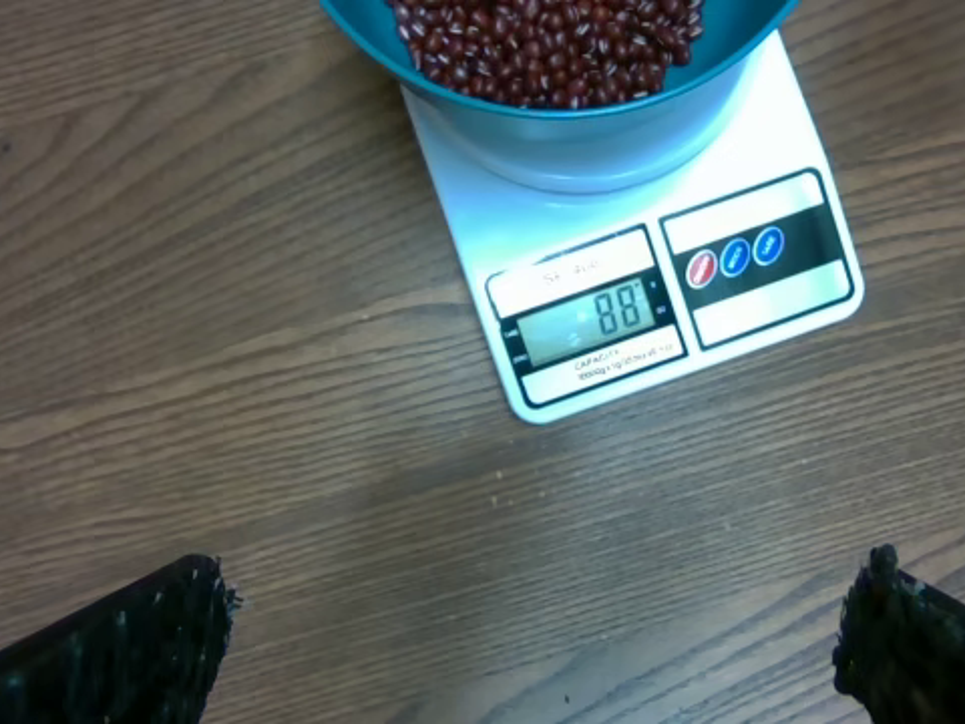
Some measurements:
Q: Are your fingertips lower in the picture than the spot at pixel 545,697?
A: no
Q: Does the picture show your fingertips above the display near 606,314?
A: no
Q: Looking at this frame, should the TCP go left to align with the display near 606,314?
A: no
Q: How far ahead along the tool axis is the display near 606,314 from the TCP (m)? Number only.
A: 0.172
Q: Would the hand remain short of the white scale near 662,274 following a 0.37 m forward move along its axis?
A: no
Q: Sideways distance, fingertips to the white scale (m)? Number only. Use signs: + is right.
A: 0.046
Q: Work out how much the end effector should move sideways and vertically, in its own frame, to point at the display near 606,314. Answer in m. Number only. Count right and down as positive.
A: [0.024, 0.025]
